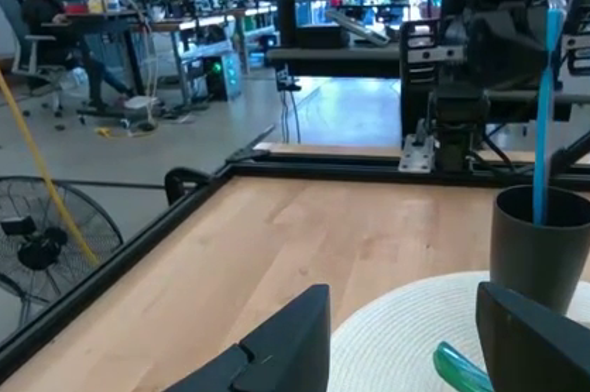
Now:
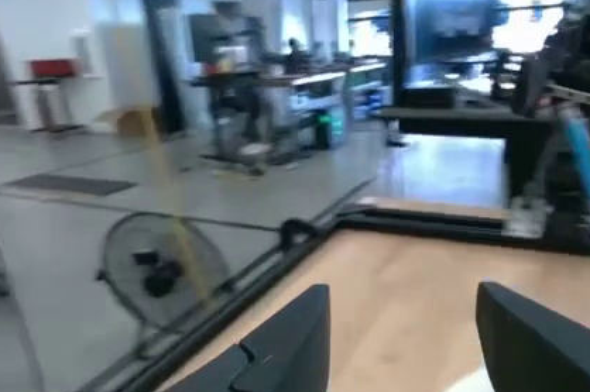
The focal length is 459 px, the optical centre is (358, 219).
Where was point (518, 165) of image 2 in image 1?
[409, 104]
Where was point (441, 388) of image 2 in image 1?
[338, 320]
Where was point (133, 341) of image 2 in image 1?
[18, 320]
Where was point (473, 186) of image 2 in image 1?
[374, 130]
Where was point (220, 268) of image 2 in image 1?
[113, 232]
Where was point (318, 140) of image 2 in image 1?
[211, 90]
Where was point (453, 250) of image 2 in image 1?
[349, 189]
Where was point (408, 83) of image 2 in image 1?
[300, 25]
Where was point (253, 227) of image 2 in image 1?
[146, 186]
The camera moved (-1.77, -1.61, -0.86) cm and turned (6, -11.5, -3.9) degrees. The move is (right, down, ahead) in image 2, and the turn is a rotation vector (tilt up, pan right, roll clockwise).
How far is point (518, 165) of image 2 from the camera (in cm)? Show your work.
In image 1: (409, 104)
Lens distortion: small
Corrected for the turn = (409, 104) rotated by (-6, 11.5, 3.9) degrees = (510, 157)
Parallax in x = 510 - 518 = -8 px, too small to triangulate
Depth ≈ 102.3 cm
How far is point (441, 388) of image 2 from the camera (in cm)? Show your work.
In image 1: (338, 320)
Lens distortion: small
Corrected for the turn = (338, 320) rotated by (-6, 11.5, 3.9) degrees = (423, 375)
Parallax in x = 423 - 441 = -18 px
Pixels from centre = 423 - 358 = 65 px
Depth = (focal length * move right - pixels from centre * move ahead) / parallax = (459 * (-1.77) - 65 * (-0.86)) / (-18) = (-812.43 - (-55.9)) / (-18) = -756.53 / (-18) = 42.0 cm
